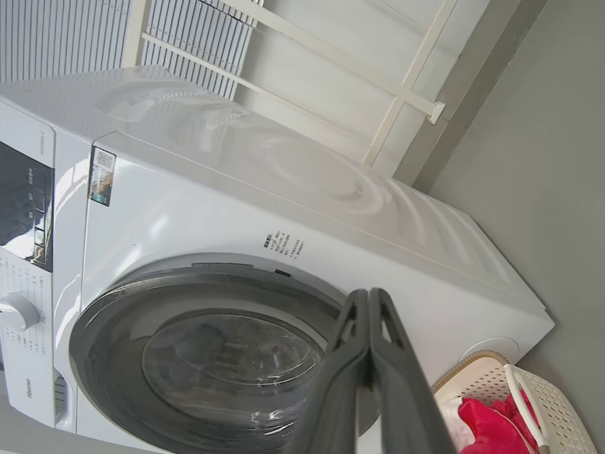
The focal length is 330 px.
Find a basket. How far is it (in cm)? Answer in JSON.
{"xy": [481, 380], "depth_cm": 54.4}
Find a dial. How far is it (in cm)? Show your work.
Location: (18, 315)
Endpoints: (7, 295), (25, 329)
Apparent size = sqrt((25 - 7)**2 + (329 - 295)**2) = 38 px
True size ~ 5.5 cm
Depth = focal length * true size / apparent size = 330 * 5.5 / 38 = 47.8 cm
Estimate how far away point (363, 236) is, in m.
0.455
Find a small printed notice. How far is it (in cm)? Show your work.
Location: (281, 242)
Endpoints: (266, 236), (301, 252)
Apparent size = sqrt((301 - 266)**2 + (252 - 236)**2) = 38 px
True size ~ 4.7 cm
Depth = focal length * true size / apparent size = 330 * 4.7 / 38 = 40.8 cm
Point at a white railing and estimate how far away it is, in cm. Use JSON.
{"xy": [402, 92], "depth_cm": 107.2}
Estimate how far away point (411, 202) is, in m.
0.680
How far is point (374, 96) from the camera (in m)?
1.163
